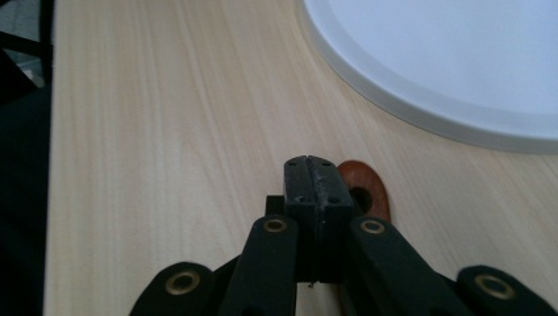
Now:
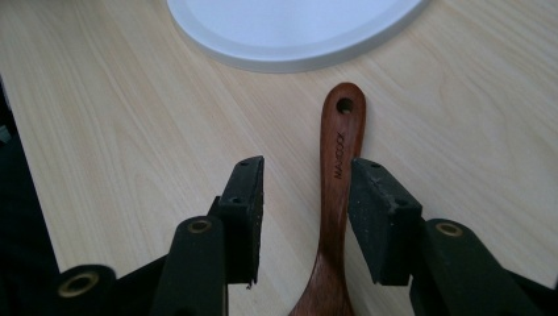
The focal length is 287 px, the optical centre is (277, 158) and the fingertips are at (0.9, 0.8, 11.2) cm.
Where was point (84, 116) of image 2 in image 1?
[145, 105]
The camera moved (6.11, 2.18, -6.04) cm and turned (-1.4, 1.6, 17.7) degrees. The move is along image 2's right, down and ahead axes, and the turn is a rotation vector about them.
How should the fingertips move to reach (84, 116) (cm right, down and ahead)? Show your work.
Match in image 1: (145, 105)
Lens distortion: small
Corrected for the turn = (145, 105) rotated by (1.4, -1.6, -17.7) degrees = (124, 142)
Parallax in x = 124 - 84 = 40 px
Pixels from centre = 124 - 277 = -153 px
Depth = (focal length * move right - pixels from centre * move ahead) / parallax = (287 * 6.11 - (-153) * (-6.04)) / 40 = (1753.57 - 924.12) / 40 = 829.45 / 40 = 20.7 cm
Right of the camera: about -14.1 cm
Down from the camera: about -3.1 cm
Offset = (right, down, depth) - fingertips = (-14.1, -3.1, 20.7) - (0.9, 0.8, 11.2) = (-15.0, -3.9, 9.5) cm
Between the fingers? no
